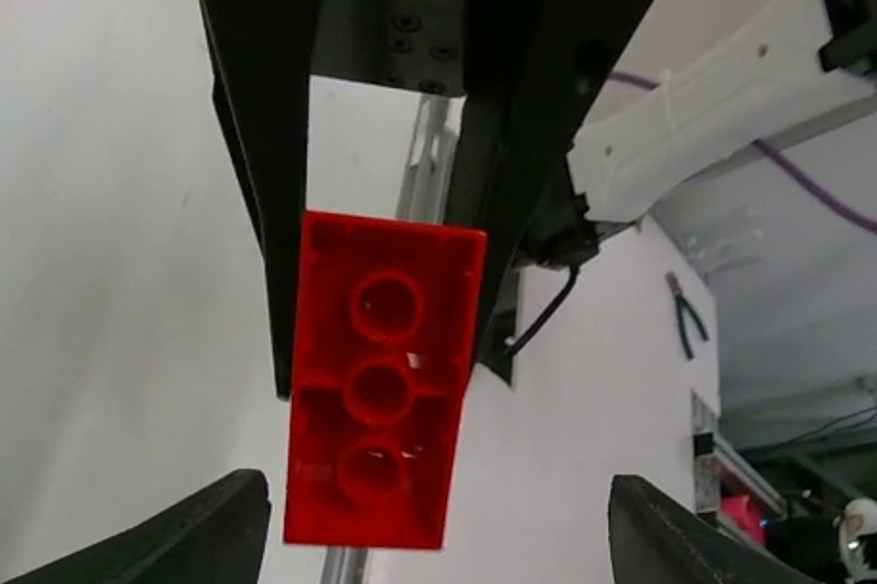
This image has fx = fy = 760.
By how much should the gripper move forward to bring its tips level with the red lego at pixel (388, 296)? (in centimetres) No need to be exact.
2cm
